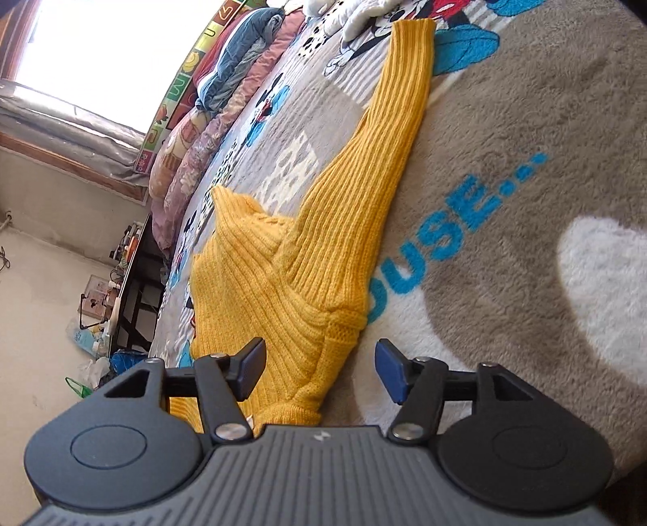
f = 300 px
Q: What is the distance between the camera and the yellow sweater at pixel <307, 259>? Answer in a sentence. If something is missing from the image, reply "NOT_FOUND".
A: I'd say 0.218 meters.
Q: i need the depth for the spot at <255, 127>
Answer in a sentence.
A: I'd say 0.687 meters.
